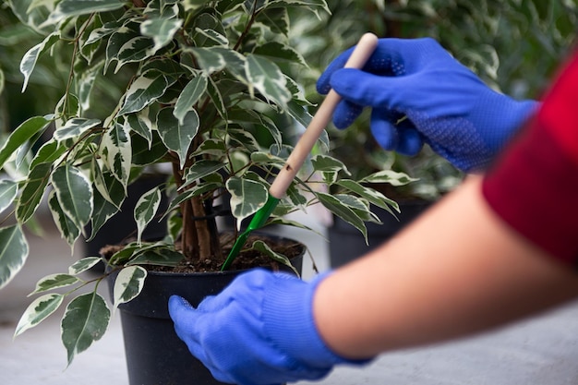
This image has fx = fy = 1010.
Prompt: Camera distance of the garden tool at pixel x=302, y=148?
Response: approximately 881 mm

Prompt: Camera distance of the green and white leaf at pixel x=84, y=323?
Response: approximately 938 mm

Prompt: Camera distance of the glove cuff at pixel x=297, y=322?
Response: approximately 713 mm

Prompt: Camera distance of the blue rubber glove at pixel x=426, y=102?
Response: approximately 866 mm

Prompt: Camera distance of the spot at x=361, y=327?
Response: approximately 655 mm

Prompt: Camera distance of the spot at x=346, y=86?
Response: approximately 876 mm

